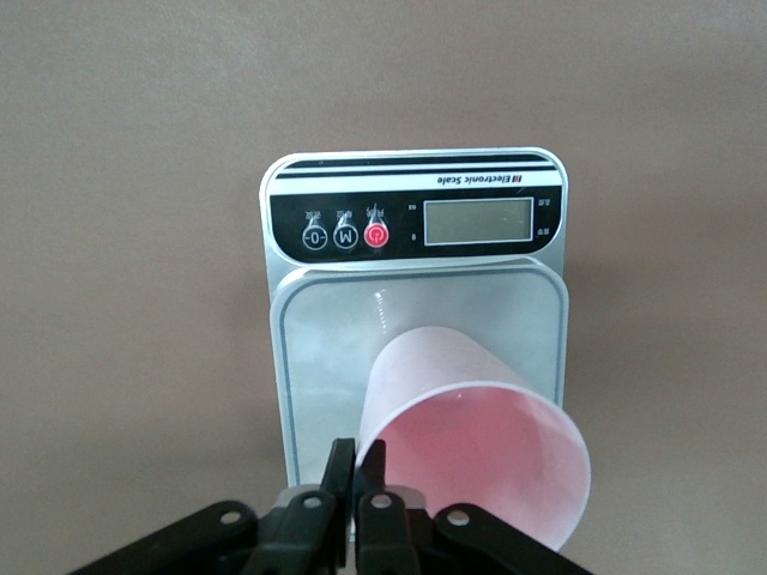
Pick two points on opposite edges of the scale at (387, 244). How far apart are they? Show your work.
Actual size ~ 14.5 cm
Edge pixels: (271, 321), (567, 296)
Size in pixels = sqrt((567 - 271)**2 + (321 - 296)**2) = 297 px
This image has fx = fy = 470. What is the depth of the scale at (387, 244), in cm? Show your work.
Distance = focal length * actual size / size in pixels = 470 * 14.5 / 297 = 22.9 cm
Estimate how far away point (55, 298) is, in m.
0.233
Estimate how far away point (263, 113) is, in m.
0.221
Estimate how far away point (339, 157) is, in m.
0.217
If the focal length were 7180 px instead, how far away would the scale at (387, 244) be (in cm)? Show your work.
Distance = focal length * actual size / size in pixels = 7180 * 14.5 / 297 = 350.5 cm
